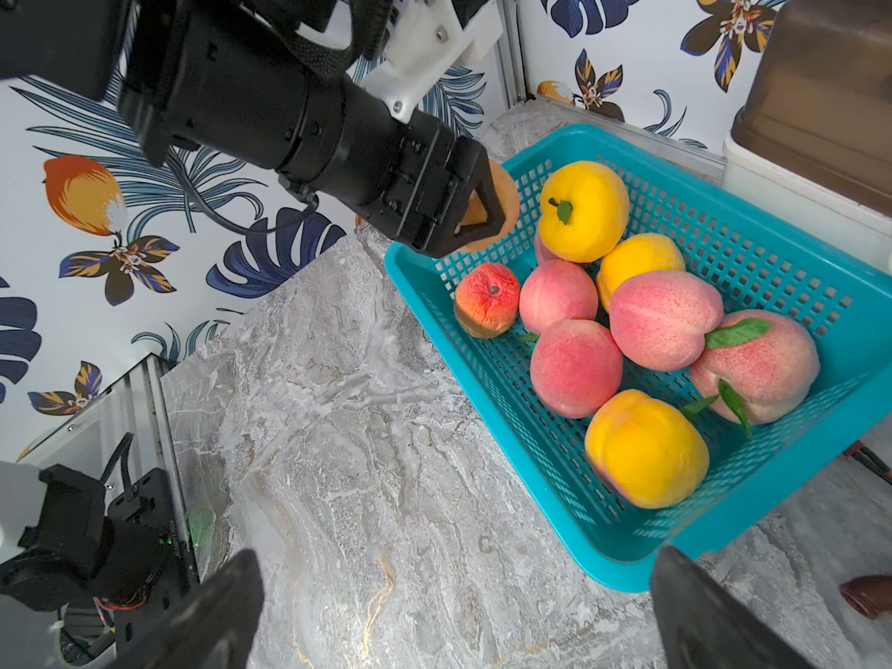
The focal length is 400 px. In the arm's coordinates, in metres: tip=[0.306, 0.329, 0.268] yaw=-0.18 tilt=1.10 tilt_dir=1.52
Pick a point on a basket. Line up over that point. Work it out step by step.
Basket: pixel (876, 328)
Where the gripper would land: (545, 626)
Gap right in the image: about 0.239 m
Gap up in the image: about 0.147 m
Image right, in the arm's axes = (cos(yaw), sin(yaw)) = (cos(-0.18), sin(-0.18)) = (0.984, -0.179)
Image up, in the arm's axes = (-sin(yaw), cos(yaw)) = (0.179, 0.984)
Move = gap right * image right + gap up * image up = 0.239 * (0.984, -0.179) + 0.147 * (0.179, 0.984) = (0.261, 0.102) m
New position = tip + move = (0.306, 0.329) + (0.261, 0.102) = (0.567, 0.431) m
Length of the move = sqrt(0.261^2 + 0.102^2) = 0.280 m
Lined up before moving (within 0.02 m)? 0.280 >= 0.02, so no
